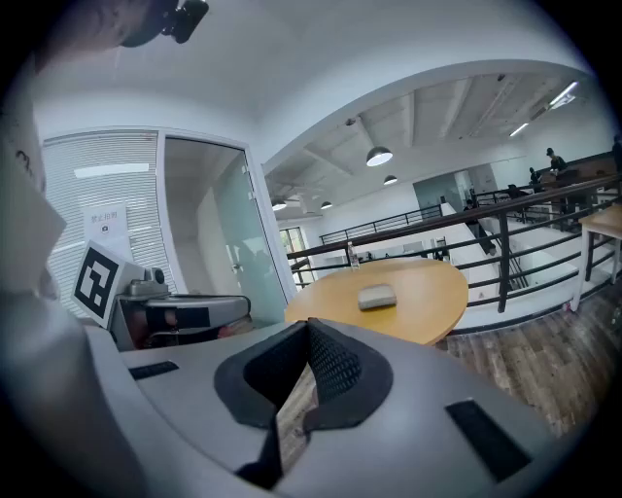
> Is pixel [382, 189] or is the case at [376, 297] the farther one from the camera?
Pixel [382, 189].
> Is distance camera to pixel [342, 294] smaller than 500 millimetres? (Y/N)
N.
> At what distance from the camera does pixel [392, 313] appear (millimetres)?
499 millimetres.
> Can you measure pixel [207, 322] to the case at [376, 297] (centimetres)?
61.5 centimetres.
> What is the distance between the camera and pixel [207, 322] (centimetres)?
12.0 centimetres.
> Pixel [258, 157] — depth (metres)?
1.642 metres.
